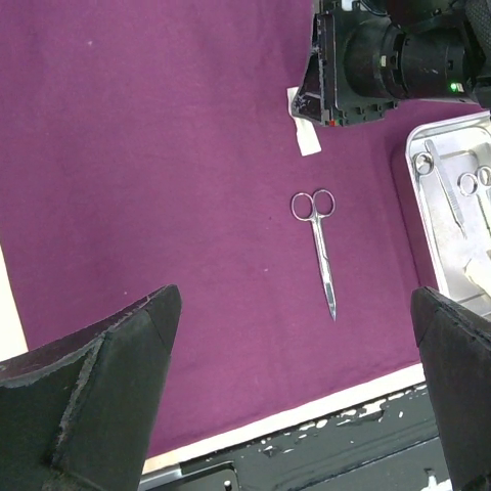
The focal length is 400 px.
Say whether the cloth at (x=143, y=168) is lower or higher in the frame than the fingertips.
higher
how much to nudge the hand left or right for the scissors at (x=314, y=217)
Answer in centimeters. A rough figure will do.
2cm right
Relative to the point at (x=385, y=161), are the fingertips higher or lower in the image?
lower
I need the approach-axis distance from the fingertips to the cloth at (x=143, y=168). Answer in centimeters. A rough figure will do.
around 22cm
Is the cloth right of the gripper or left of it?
left
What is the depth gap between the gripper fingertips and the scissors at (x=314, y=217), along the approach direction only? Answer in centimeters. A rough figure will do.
around 21cm
